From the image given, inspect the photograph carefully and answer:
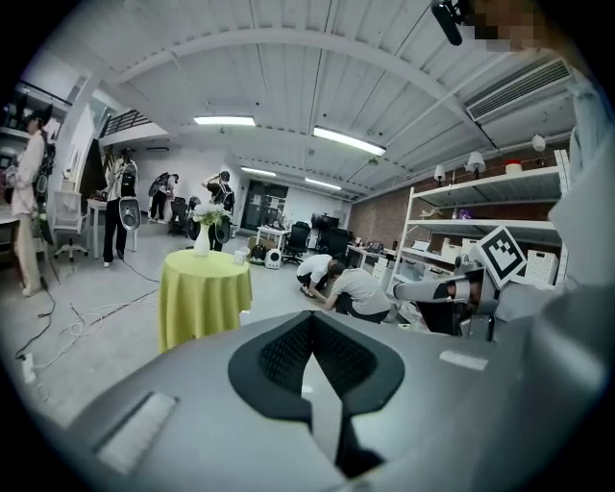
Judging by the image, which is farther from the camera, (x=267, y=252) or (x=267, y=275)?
(x=267, y=252)

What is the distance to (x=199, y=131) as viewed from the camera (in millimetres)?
2354

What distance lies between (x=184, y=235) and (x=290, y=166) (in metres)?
3.85

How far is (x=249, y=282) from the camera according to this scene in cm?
83.6

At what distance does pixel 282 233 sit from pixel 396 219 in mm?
2714

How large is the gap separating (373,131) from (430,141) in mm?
1013

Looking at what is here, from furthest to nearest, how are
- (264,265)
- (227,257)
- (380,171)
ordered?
(380,171), (264,265), (227,257)

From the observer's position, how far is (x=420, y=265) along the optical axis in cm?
162.2

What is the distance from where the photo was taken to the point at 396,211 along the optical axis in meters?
3.24

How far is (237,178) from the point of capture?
4594 millimetres

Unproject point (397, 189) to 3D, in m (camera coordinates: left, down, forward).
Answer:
(-2.249, -1.402, 3.308)

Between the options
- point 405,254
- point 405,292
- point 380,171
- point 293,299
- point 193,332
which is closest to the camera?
point 405,292

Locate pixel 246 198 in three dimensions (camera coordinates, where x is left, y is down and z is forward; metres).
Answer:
(2.367, -1.703, 5.049)

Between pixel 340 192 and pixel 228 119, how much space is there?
405.3 centimetres

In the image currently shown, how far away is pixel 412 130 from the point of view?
5.450 ft

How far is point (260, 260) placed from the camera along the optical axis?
2865 mm

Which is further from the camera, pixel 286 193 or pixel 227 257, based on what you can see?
pixel 286 193

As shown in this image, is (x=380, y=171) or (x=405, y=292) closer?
(x=405, y=292)

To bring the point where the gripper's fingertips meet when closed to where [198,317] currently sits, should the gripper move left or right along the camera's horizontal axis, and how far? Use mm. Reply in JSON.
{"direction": "left", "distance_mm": 537}

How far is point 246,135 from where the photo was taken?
9.335 ft

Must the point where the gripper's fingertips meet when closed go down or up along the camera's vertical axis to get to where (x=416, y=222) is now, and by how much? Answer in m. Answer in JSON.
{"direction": "up", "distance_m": 0.361}

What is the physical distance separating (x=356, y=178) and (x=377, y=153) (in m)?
2.28

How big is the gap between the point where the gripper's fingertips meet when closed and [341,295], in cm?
136.7

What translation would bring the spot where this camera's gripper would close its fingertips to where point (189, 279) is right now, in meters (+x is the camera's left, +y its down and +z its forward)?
(0.548, 0.105, 0.427)

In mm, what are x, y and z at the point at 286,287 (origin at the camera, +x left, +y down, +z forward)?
(361, 684, 2201)

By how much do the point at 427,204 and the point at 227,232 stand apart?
3.67 metres

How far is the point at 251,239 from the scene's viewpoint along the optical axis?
315.6 centimetres
